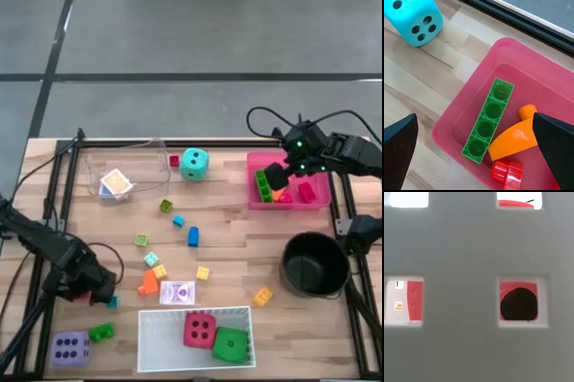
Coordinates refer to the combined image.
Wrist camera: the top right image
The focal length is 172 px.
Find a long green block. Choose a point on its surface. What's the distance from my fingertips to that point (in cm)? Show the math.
Where the fingertips would meet: pixel (479, 123), depth ~ 10.9 cm
Long green block: pixel (488, 118), depth ~ 25.7 cm
Ahead = object depth - fingertip depth = 25.7 - 10.9 = 14.8 cm
Right of the fingertips ~ 2.7 cm
Down from the fingertips ~ 1.8 cm
Total distance = sqrt(ahead**2 + right**2 + down**2) = sqrt(14.8**2 + 2.7**2 + 1.8**2) = 15.2 cm
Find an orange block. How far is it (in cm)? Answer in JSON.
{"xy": [514, 140], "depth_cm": 24.5}
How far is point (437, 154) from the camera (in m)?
0.29
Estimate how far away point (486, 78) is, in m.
0.31
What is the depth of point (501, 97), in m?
0.27
